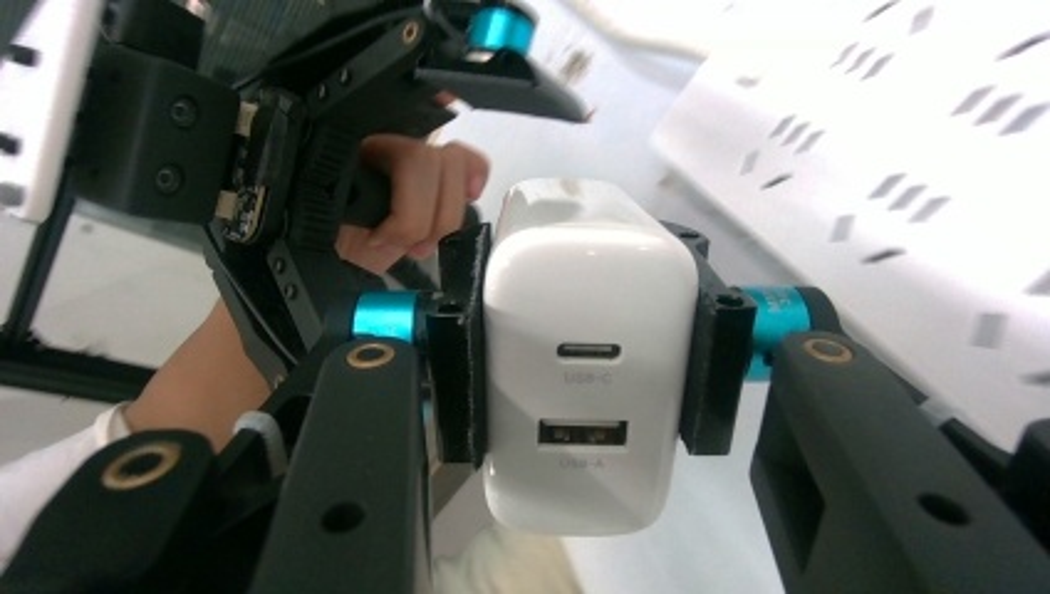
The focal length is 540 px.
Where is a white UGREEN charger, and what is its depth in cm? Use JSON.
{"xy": [593, 271], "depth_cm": 8.0}
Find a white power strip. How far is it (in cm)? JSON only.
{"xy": [863, 142], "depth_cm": 14.6}
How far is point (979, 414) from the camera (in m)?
0.108
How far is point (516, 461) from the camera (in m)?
0.092
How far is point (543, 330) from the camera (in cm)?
8.4
